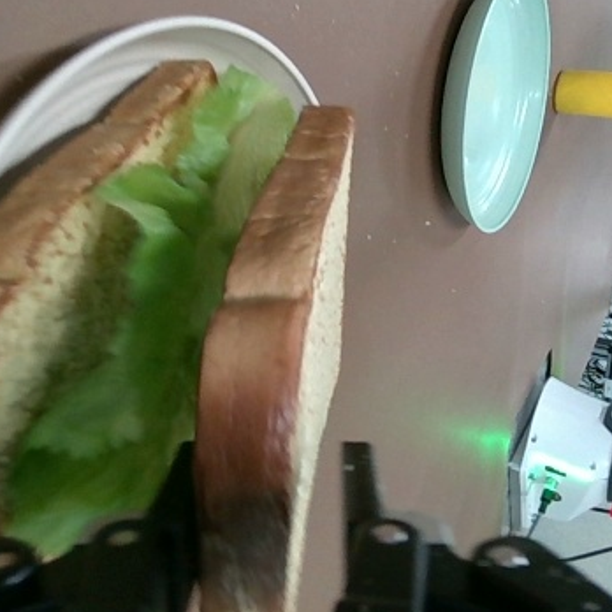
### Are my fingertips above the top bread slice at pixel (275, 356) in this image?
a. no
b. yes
a

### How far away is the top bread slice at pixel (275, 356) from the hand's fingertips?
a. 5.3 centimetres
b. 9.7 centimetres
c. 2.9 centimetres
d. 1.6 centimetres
a

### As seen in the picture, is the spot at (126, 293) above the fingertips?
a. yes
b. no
a

